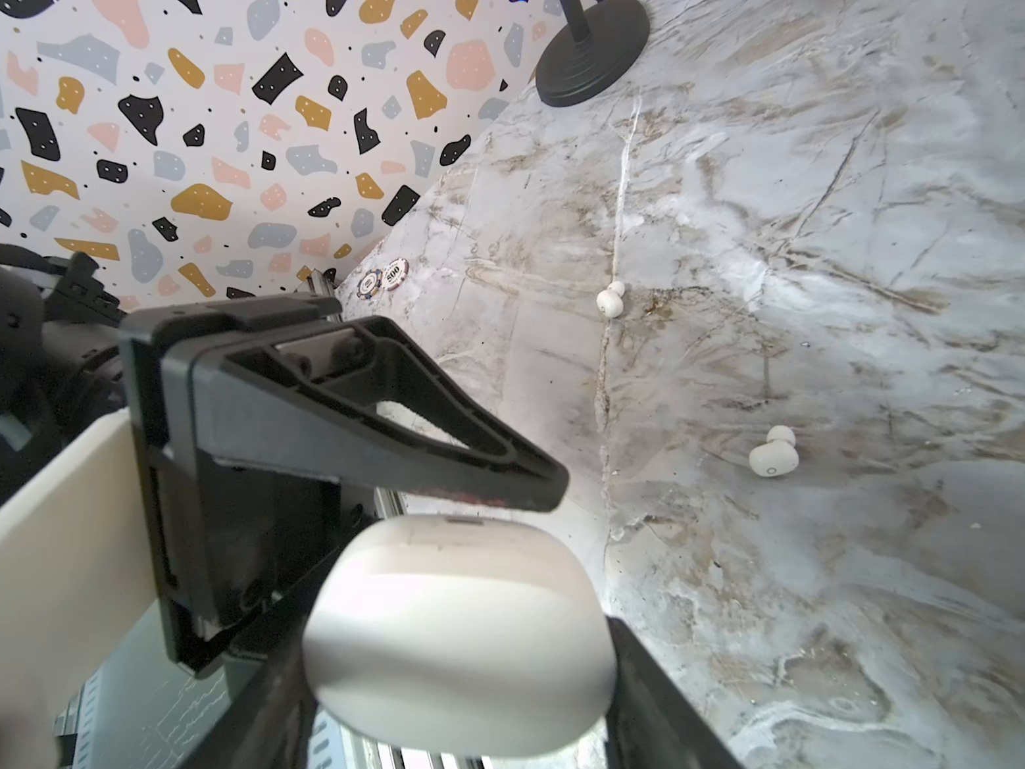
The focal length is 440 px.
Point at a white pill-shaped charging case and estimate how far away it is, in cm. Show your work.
Location: (450, 616)
Endpoints: (305, 630), (612, 642)
Size in the image = √((612 - 305)² + (642 - 630)²) = 307 px
Real size ≈ 5.9 cm
Depth = focal length · real size / size in the image = 440 · 5.9 / 307 = 8.5 cm
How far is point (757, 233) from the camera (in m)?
0.290
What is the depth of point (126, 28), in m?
0.414
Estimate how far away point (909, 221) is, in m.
0.244
